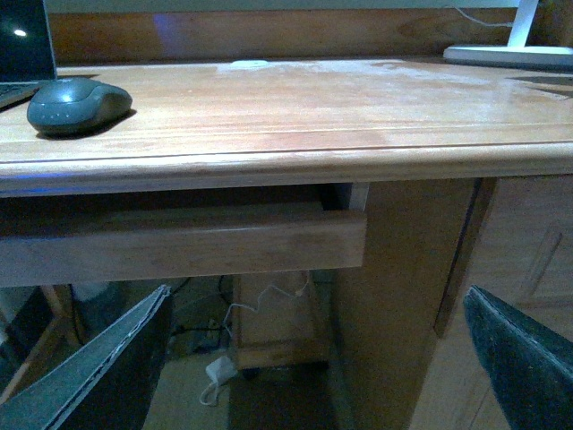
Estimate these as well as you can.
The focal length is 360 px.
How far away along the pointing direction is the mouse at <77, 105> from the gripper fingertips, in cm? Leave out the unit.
20.6

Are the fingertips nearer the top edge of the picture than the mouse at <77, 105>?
no

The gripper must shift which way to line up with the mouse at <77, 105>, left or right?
left

